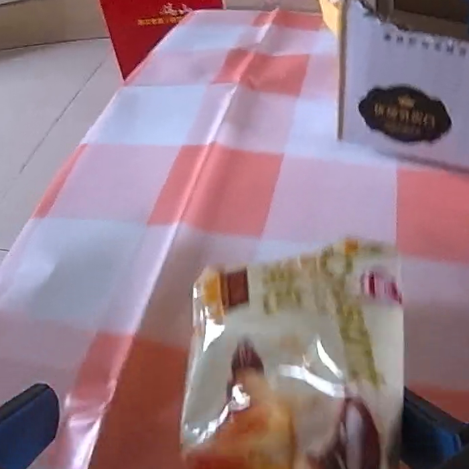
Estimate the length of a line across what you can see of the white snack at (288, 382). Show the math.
Real size ≈ 5.4 cm
Edges: (185, 382), (402, 384)
Size in the image = sqrt((402 - 185)^2 + (384 - 382)^2) = 217 px
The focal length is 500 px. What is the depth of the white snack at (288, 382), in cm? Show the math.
Depth = focal length * real size / size in the image = 500 * 5.4 / 217 = 12.4 cm
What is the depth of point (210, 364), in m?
0.125
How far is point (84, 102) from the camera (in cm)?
81.3
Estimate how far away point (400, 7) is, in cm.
32.6
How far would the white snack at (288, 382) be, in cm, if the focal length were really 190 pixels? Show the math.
Depth = focal length * real size / size in the image = 190 * 5.4 / 217 = 4.7 cm
